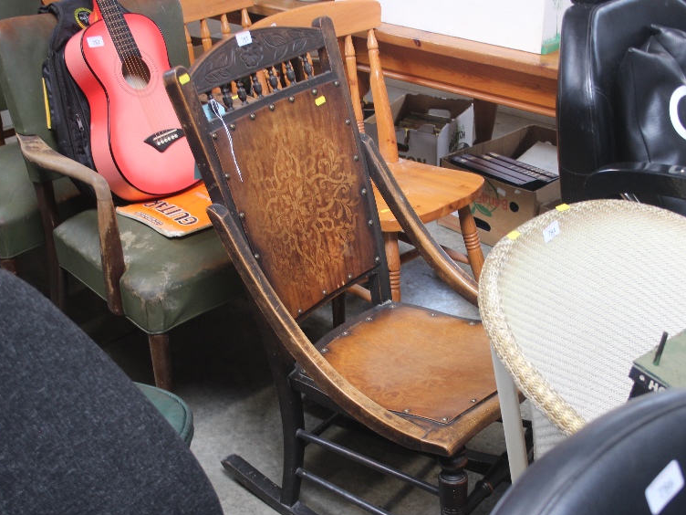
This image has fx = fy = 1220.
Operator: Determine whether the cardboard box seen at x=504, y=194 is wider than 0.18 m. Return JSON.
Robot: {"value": true}
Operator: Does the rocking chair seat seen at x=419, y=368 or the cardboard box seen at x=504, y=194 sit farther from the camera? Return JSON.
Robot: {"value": "cardboard box"}
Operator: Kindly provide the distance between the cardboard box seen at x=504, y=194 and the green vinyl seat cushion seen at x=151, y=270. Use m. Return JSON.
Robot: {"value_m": 1.19}
